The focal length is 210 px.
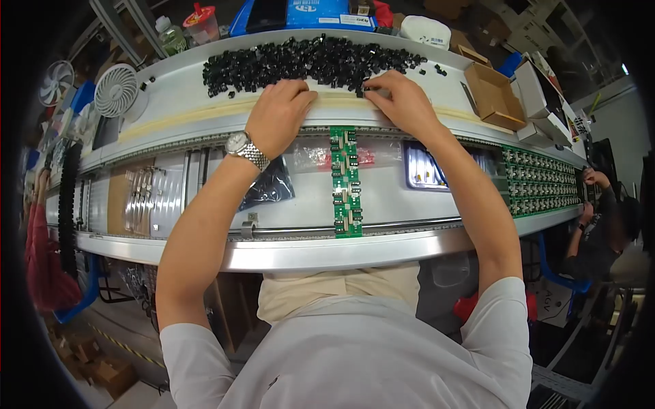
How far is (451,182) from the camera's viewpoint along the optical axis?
0.301 m

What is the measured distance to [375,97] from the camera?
0.319 m

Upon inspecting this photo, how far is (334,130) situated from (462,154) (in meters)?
0.210

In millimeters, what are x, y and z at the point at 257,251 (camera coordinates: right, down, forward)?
(-120, 73, 293)

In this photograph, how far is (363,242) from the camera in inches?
12.44

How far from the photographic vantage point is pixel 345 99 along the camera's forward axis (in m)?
0.336

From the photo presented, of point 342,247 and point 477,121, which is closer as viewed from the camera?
point 342,247

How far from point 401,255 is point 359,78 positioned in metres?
0.315

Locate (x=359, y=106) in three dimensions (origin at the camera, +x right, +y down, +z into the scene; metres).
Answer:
(0.039, -0.171, 0.342)

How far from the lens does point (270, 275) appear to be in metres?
0.481

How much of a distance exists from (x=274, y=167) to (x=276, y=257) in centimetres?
19.7

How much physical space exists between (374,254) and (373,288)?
216 millimetres

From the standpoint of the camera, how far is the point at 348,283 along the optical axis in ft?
1.547

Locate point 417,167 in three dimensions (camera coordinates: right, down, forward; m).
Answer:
(0.175, -0.079, 0.435)

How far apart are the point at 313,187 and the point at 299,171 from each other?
46 millimetres

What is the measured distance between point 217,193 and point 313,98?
20.2 centimetres

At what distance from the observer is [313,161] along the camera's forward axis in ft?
1.364

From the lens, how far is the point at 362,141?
429mm

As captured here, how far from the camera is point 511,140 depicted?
379mm
